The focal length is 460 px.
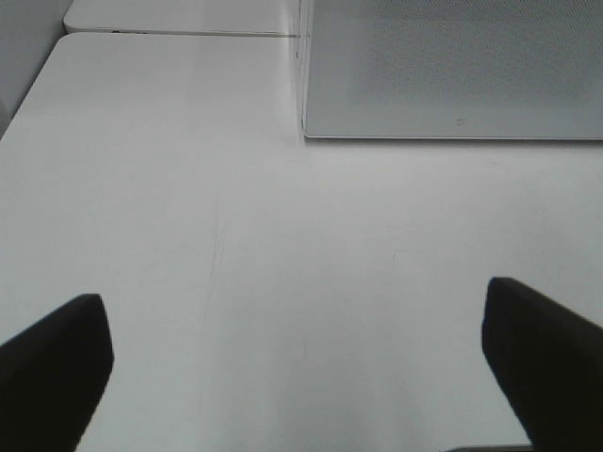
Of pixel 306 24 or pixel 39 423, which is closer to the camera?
pixel 39 423

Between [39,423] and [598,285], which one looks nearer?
[39,423]

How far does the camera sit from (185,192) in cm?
48.9

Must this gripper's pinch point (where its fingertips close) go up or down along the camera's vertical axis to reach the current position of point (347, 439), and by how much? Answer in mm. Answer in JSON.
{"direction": "down", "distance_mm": 134}

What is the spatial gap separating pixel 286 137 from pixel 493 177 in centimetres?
23.7

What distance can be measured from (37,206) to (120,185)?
3.15 inches

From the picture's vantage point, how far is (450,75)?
48.5 centimetres

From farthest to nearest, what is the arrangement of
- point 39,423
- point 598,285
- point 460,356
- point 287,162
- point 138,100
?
point 138,100, point 287,162, point 598,285, point 460,356, point 39,423

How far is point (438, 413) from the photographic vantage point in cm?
34.5

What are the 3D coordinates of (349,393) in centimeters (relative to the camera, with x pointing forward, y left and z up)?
(35.3, -3.7, -14.2)

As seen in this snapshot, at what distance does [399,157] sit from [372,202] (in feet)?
0.27

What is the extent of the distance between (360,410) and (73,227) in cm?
31.4

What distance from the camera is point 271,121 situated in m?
0.57

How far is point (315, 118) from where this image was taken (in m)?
0.52

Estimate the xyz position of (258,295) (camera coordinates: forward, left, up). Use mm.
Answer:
(409, 36, -79)

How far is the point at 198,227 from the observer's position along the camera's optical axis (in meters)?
0.46

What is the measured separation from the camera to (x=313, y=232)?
0.46 meters

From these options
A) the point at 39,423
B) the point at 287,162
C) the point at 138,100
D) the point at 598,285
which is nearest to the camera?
the point at 39,423

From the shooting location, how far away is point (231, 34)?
713mm

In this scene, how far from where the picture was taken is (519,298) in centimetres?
10.5

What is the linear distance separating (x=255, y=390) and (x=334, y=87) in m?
0.30

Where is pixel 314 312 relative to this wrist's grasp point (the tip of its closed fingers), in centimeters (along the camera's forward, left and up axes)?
(27.8, -1.3, -6.0)

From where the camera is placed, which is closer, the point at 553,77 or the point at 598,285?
the point at 598,285

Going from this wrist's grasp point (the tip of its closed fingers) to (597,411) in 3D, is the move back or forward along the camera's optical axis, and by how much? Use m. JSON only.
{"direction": "back", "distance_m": 0.040}

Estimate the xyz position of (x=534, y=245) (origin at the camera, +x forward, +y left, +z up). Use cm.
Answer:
(45.4, -22.7, -3.9)

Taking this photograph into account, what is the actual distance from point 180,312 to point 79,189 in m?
0.19

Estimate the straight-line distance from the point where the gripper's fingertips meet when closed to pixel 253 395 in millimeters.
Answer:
257
